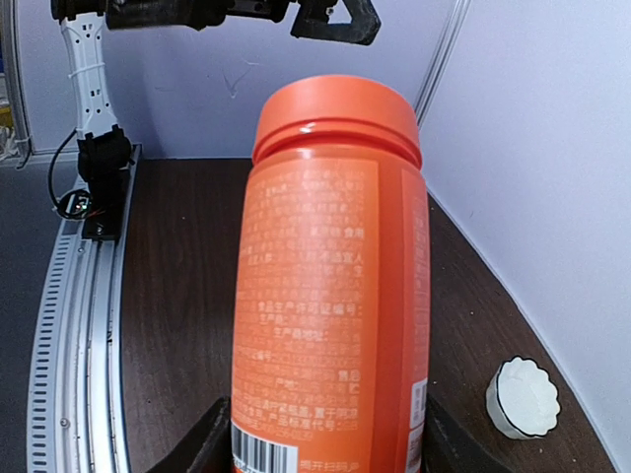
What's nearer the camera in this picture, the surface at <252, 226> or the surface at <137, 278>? the surface at <252, 226>
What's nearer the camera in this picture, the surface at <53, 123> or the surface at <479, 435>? the surface at <479, 435>
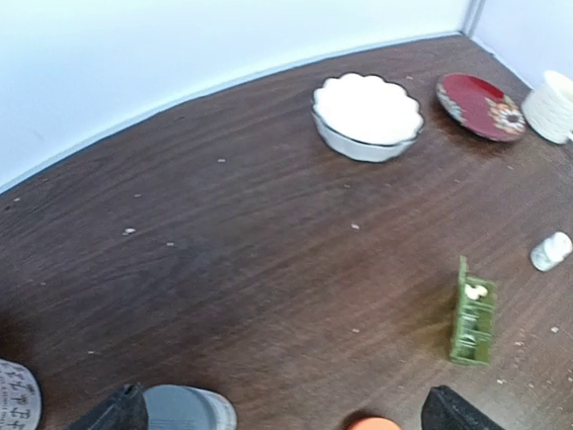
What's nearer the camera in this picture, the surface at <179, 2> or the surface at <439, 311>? the surface at <439, 311>
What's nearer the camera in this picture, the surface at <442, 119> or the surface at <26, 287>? the surface at <26, 287>
